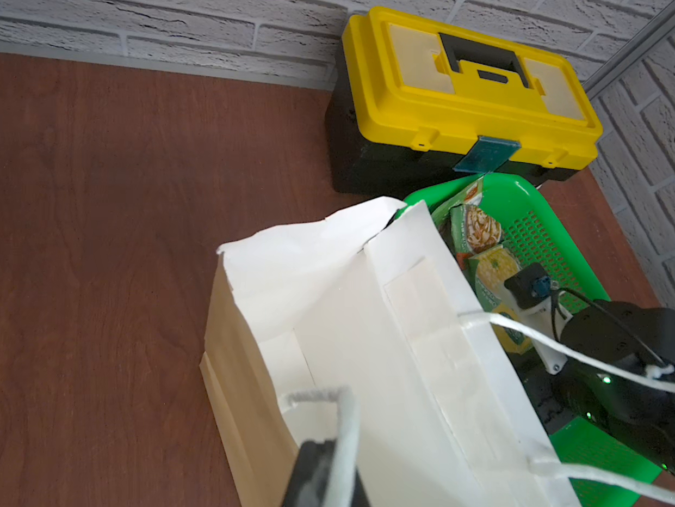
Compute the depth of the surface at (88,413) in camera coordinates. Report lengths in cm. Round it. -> about 34 cm
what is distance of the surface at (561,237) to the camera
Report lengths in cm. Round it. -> about 51 cm
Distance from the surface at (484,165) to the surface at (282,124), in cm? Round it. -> about 30 cm
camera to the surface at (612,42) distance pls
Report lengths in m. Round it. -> about 0.71 m
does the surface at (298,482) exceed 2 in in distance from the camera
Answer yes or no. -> yes
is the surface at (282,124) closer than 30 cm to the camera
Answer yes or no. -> no
